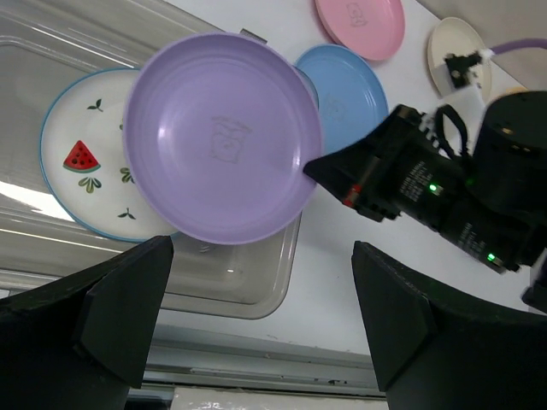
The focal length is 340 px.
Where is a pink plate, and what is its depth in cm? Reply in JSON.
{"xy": [367, 26], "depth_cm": 60.8}
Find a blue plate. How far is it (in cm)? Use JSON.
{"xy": [350, 91], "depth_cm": 56.7}
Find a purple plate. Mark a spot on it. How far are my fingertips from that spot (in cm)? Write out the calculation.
Where the fingertips would meet: pixel (259, 245), depth ≈ 14.9 cm
Purple plate: pixel (223, 125), depth ≈ 32.9 cm
Ahead = object depth − fingertip depth = 32.9 − 14.9 = 18.0 cm
Right of the fingertips ≈ -4.3 cm
Down from the fingertips ≈ -9.7 cm
Distance = √(ahead² + right² + down²) = √(18.0² + (-4.3)² + (-9.7)²) = 20.9 cm
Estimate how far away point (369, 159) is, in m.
0.286
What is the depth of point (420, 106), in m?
0.654
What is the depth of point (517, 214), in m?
0.204
